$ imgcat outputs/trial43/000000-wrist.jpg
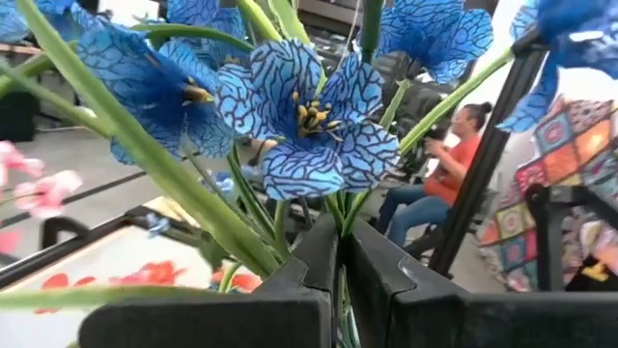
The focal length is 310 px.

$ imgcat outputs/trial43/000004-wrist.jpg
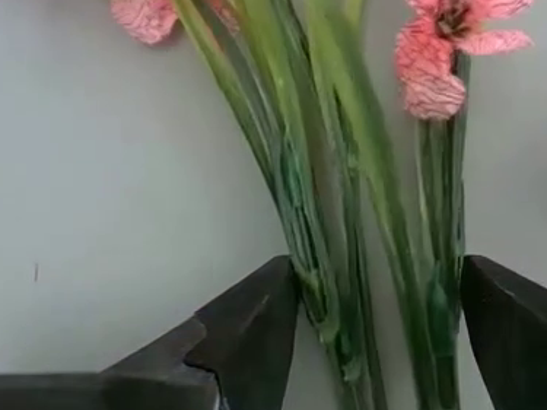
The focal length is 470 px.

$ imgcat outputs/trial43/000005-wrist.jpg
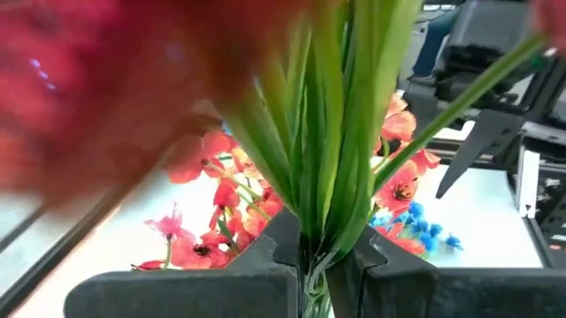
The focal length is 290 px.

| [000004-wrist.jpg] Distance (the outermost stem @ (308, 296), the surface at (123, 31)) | 81 mm |
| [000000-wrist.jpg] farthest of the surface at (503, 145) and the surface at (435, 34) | the surface at (503, 145) |
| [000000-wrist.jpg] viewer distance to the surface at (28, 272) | 552 mm |
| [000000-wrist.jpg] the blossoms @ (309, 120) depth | 90 mm |
